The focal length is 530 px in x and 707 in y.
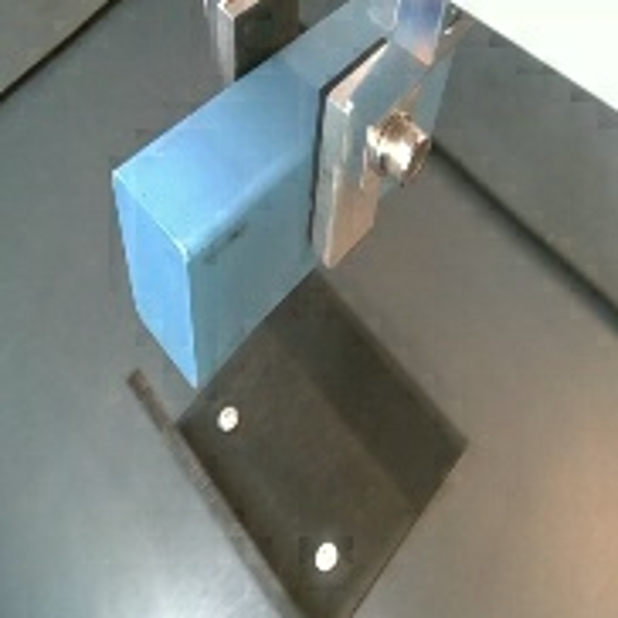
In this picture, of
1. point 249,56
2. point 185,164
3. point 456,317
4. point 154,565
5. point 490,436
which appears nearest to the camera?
point 185,164

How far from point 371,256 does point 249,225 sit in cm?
22.7

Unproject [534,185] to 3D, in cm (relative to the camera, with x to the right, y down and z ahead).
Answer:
(13.6, -5.6, 33.2)

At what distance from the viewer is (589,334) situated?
323mm

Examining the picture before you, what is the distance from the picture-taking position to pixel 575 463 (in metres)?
0.30

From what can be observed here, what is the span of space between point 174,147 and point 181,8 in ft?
1.13

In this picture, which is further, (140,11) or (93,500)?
(140,11)

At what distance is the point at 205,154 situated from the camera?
12.2 centimetres

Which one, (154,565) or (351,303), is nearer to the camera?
(154,565)

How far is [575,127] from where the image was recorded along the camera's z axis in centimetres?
31.9

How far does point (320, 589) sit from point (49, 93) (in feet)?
1.09

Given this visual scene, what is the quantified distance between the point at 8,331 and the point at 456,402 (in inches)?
10.90

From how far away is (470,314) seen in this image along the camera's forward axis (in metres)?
0.33

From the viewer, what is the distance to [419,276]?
1.102 ft

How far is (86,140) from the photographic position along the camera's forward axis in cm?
37.5

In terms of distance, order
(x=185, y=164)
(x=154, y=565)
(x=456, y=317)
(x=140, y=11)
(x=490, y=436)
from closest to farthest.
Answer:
(x=185, y=164)
(x=154, y=565)
(x=490, y=436)
(x=456, y=317)
(x=140, y=11)

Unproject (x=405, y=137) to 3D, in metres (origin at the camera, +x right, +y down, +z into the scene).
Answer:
(0.022, -0.029, 0.121)

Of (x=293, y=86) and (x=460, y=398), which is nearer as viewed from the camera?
(x=293, y=86)

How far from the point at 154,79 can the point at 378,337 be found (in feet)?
0.74

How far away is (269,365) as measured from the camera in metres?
0.31

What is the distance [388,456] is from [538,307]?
0.12m

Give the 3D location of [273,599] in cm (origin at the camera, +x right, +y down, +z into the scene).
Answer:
(-1.5, 8.8, 21.6)

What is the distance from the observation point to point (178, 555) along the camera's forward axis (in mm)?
279
